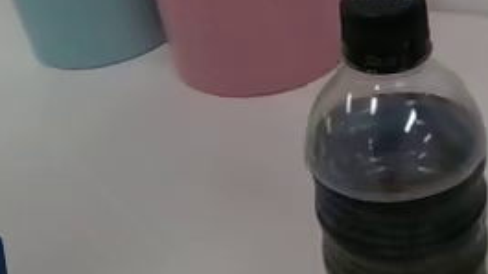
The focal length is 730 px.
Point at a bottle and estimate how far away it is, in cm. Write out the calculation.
Pixel: (404, 241)
Endpoints: (316, 193), (487, 190)
Apparent size = √((487 - 316)² + (193 - 190)²) = 171 px
Physical size ≈ 6.5 cm
Distance from the camera = focal length × physical size / apparent size = 730 × 6.5 / 171 = 27.7 cm
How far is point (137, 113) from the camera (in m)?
0.545
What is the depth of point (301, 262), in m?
0.391
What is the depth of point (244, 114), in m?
0.521
